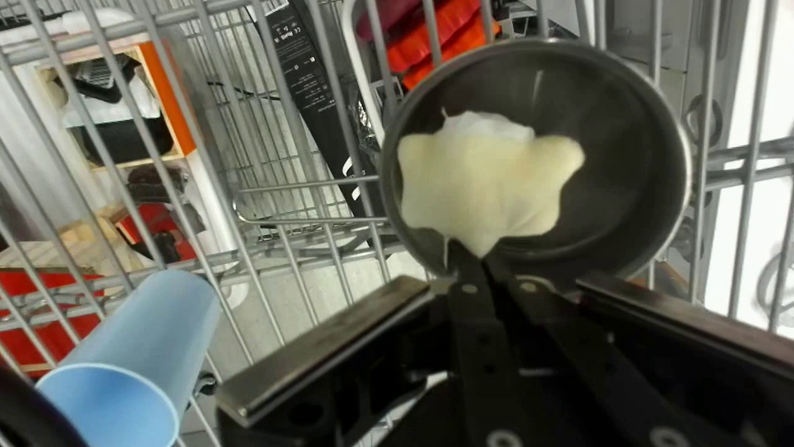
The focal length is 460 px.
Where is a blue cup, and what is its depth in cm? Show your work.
Location: (120, 385)
Edges: (106, 319), (187, 404)
Span in pixels = √((187 - 106)² + (404 - 319)²) = 117 px
Physical span ≈ 4.6 cm
Distance = focal length · physical span / span in pixels = 460 · 4.6 / 117 = 18.1 cm
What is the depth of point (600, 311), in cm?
11.8
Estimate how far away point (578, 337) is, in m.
0.098
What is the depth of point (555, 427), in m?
0.082
